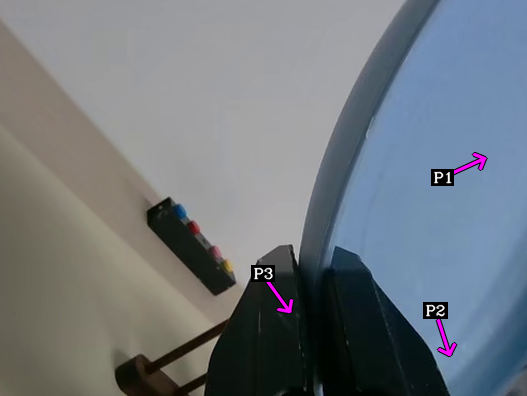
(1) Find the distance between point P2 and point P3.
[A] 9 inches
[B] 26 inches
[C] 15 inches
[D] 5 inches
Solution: D
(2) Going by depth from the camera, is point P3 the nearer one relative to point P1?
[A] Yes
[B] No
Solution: A
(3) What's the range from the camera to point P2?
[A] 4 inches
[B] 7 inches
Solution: B
